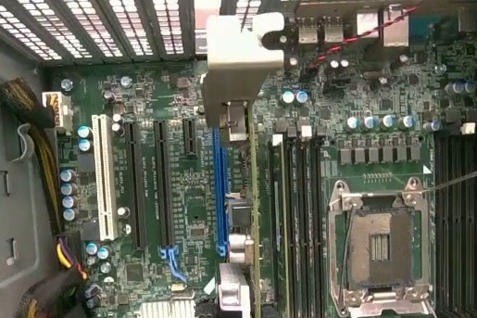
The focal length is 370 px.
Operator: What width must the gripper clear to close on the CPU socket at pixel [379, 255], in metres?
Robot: 0.076 metres wide.
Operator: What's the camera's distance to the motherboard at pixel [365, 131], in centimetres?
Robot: Its depth is about 26.7 centimetres.
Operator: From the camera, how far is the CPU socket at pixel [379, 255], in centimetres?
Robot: I'd say 27.2 centimetres.
